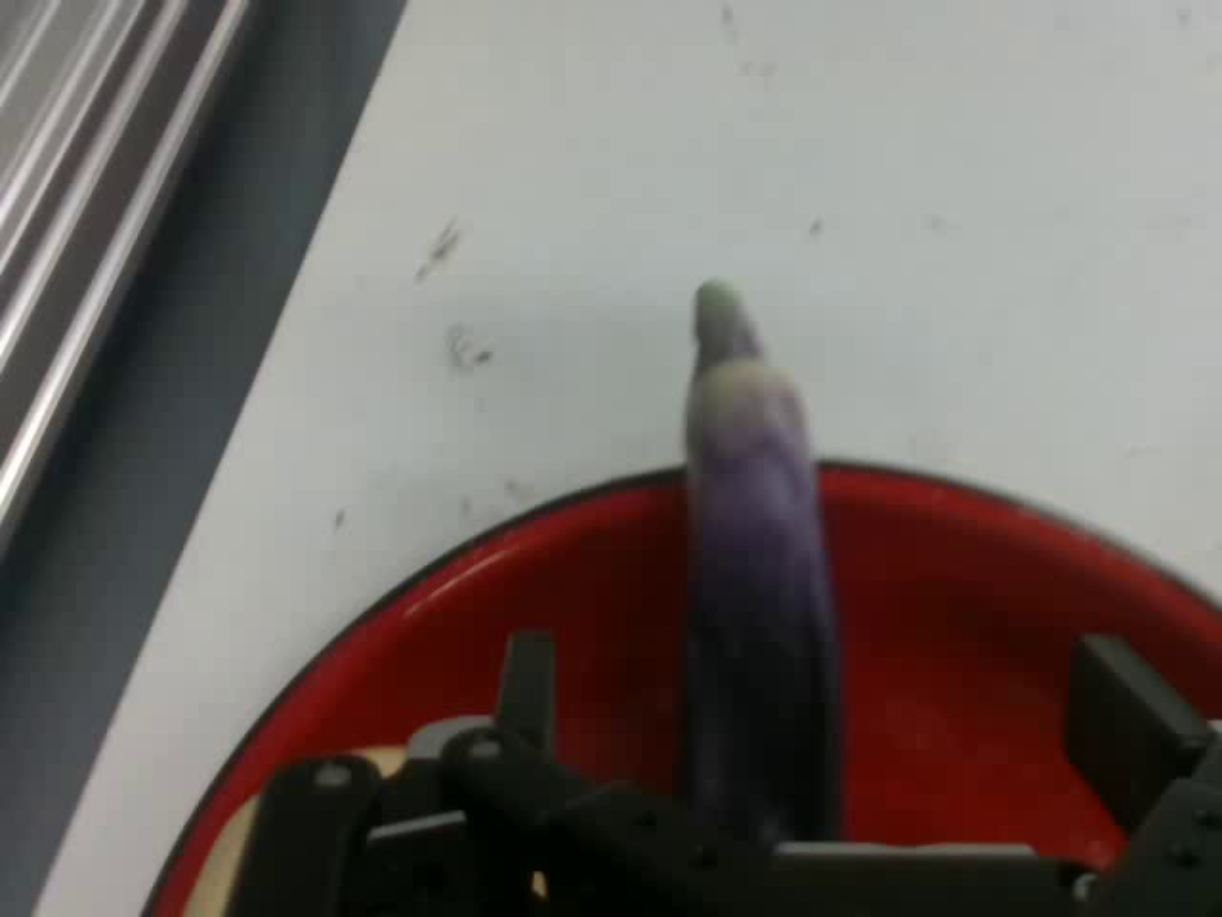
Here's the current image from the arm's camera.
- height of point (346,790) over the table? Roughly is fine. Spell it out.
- One hundred thirty-eight millimetres
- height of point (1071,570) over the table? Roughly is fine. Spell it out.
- Thirty-two millimetres
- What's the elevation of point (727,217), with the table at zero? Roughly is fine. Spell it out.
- Zero millimetres
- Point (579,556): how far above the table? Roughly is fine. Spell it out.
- Twenty-nine millimetres
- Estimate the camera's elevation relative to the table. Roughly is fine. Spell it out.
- Two hundred fifty-one millimetres
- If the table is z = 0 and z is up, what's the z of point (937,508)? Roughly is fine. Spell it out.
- Thirty-four millimetres
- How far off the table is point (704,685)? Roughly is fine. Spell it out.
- Fifty-two millimetres
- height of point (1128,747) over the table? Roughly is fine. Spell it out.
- Eighty-eight millimetres
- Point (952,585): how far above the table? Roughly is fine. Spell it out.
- Twenty millimetres
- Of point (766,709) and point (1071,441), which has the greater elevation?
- Point (766,709)
